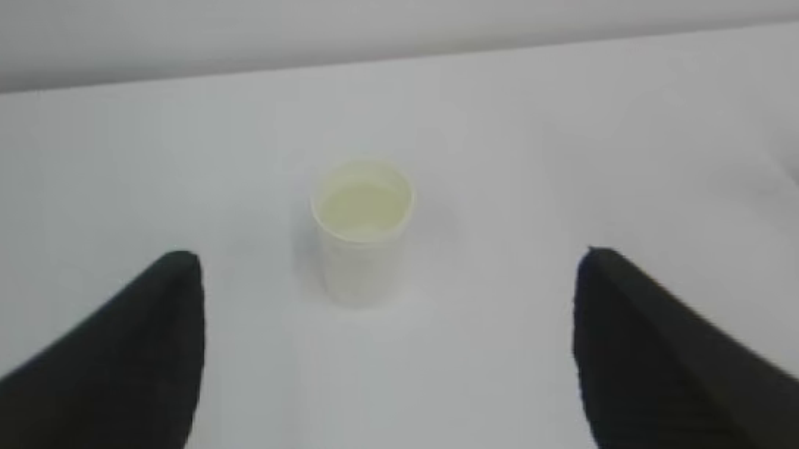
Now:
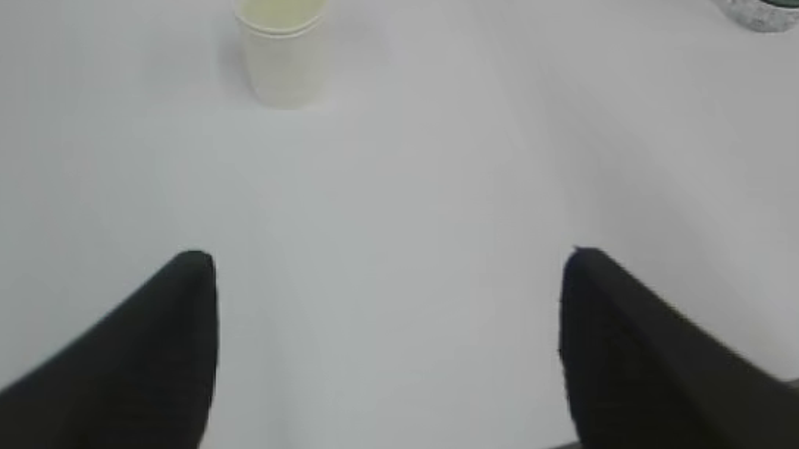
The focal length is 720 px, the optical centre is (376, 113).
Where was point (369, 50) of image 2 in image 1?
[447, 244]
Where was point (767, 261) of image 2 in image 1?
out of view
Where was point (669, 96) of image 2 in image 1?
[778, 314]
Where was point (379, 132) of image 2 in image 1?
[459, 344]
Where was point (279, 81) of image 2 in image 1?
[356, 286]
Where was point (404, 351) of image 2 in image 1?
out of view
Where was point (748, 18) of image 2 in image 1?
out of view
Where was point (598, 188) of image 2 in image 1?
hidden
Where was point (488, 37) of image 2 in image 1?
[573, 234]
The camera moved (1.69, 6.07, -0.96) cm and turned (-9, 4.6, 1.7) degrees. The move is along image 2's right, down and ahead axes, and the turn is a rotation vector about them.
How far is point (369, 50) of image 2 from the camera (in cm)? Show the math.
Match in image 1: (447, 244)
Lens distortion: small
With the camera's turn undone = (447, 244) rotated by (9, -4.6, -1.7) degrees = (390, 128)
Shift in y = 128 - 50 = 78 px
Pixels from centre = 128 - 113 = 15 px
Depth = (focal length * move down - pixels from centre * move ahead) / shift = (720 * 6.07 - 15 * (-0.96)) / 78 = (4370.4 - (-14.4)) / 78 = 4384.8 / 78 = 56.2 cm
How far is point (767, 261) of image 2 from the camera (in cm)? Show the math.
Match in image 1: out of view, so can't triangulate
Depth ≈ 44.4 cm
